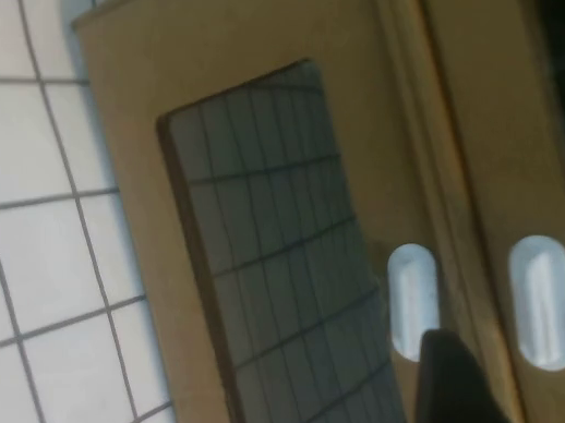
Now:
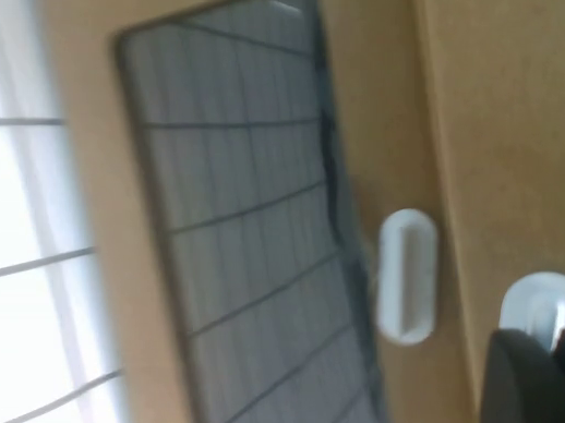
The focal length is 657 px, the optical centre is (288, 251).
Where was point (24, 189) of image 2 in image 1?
[84, 250]
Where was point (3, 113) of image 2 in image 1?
[64, 189]
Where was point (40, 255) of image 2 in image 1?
[103, 304]
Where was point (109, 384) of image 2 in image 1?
[162, 414]
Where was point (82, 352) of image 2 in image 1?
[138, 387]
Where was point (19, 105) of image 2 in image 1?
[77, 180]
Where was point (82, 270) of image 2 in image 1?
[136, 315]
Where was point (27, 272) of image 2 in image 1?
[89, 320]
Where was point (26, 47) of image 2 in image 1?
[81, 130]
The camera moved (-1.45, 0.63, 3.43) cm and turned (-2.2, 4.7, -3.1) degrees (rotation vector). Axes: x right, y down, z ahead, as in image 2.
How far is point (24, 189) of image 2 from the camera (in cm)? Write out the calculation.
In image 1: (84, 250)
Lens distortion: small
Corrected for the turn = (84, 250) rotated by (2.2, -4.7, 3.1) degrees = (24, 211)
Disparity in y = 211 - 189 = 22 px
Pixels from centre = 211 - 251 = -40 px
Depth = (focal length * move down - pixels from centre * move ahead) / disparity = (657 * 0.63 - (-40) * 3.43) / 22 = (413.91 - (-137.2)) / 22 = 551.11 / 22 = 25.1 cm
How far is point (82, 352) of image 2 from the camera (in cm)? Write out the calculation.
In image 1: (138, 387)
Lens distortion: small
Corrected for the turn = (138, 387) rotated by (2.2, -4.7, 3.1) degrees = (75, 354)
Disparity in x = 75 - 82 = -7 px, too small to triangulate
Depth ≈ 25.3 cm
